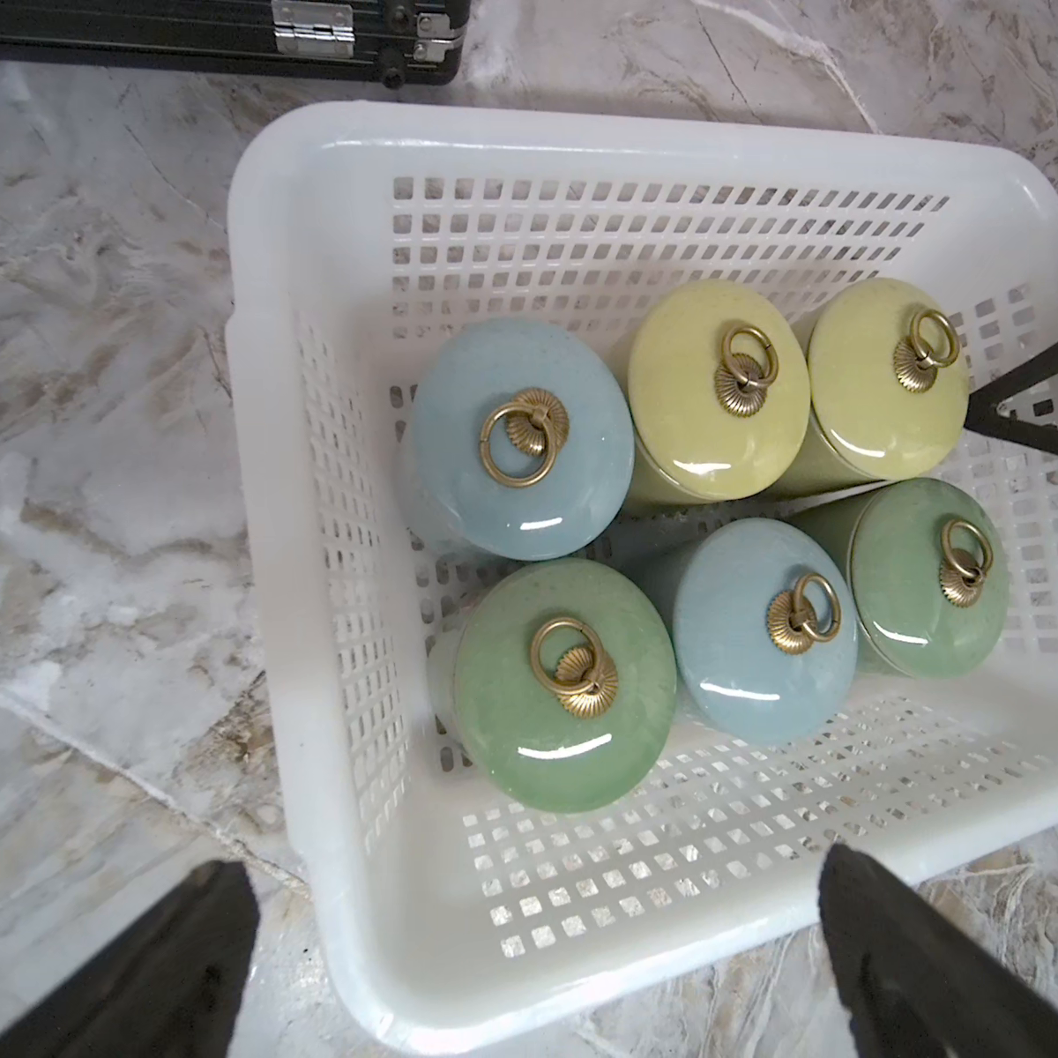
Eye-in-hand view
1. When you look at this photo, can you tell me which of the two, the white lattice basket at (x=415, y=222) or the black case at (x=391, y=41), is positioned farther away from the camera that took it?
black case
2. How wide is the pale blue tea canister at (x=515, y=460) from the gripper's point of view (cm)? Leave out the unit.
7.6
